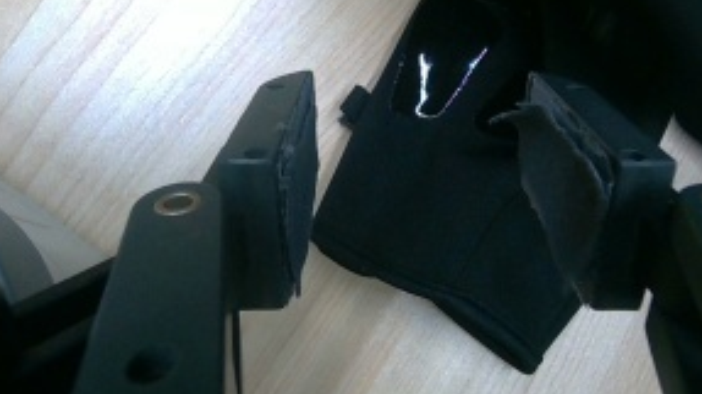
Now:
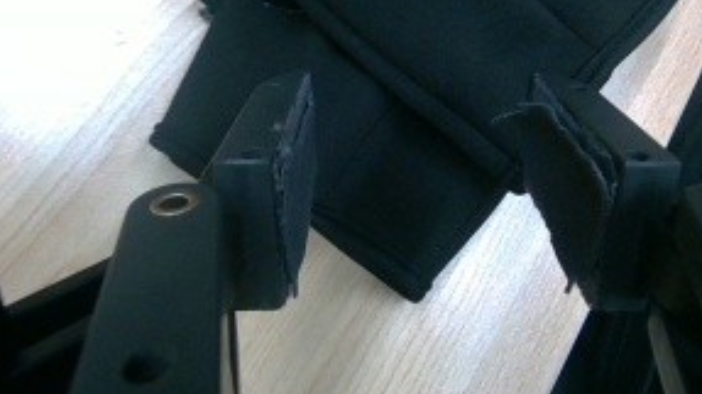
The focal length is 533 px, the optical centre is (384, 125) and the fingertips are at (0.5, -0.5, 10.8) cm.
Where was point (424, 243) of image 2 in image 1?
[536, 318]
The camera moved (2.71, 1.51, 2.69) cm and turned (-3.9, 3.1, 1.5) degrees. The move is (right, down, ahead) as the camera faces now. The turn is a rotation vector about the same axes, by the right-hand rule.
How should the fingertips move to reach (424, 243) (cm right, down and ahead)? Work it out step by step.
Match in image 1: (536, 318)
Lens distortion: small
Corrected for the turn = (536, 318) rotated by (3.9, -3.1, -1.5) degrees = (507, 272)
Parallax in x = 507 - 424 = 83 px
Pixels from centre = 507 - 384 = 123 px
Depth = (focal length * move right - pixels from centre * move ahead) / parallax = (533 * 2.71 - 123 * 2.69) / 83 = (1444.43 - 330.87) / 83 = 1113.56 / 83 = 13.4 cm
Right of the camera = (x - centre x) * depth / focal length = (424 - 384) * 13.4 / 533 = 1.0 cm
Down from the camera = (y - centre y) * depth / focal length = (243 - 125) * 13.4 / 533 = 3.0 cm
From the fingertips = (right, down, depth) - fingertips = (1.0, 3.0, 13.4) - (0.5, -0.5, 10.8) = (0.5, 3.5, 2.6) cm
Between the fingers? no
